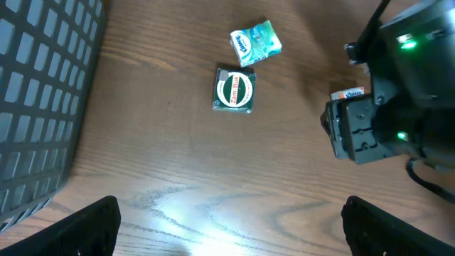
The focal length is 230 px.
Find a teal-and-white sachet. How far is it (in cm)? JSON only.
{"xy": [257, 43], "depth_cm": 35.8}
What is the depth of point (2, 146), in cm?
20.0
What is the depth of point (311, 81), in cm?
39.9
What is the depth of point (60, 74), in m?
0.26
